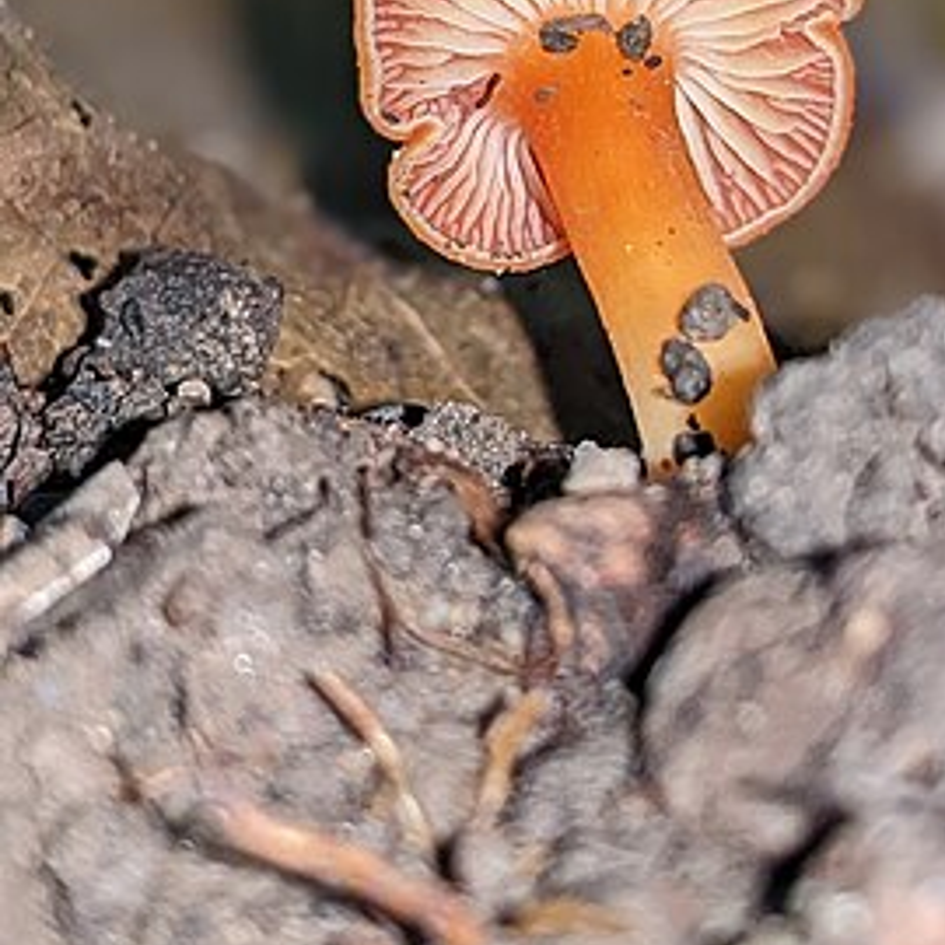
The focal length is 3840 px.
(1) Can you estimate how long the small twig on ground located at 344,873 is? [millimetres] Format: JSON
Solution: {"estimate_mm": 13}
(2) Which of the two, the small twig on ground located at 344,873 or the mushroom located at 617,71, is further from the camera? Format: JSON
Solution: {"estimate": "mushroom"}
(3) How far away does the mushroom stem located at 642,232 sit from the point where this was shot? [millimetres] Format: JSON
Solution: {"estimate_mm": 175}
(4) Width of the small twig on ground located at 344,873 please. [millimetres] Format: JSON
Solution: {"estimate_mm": 2}
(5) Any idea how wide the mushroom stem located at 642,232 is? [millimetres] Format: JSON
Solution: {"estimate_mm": 7}
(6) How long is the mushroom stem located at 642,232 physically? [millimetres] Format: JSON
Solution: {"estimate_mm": 20}
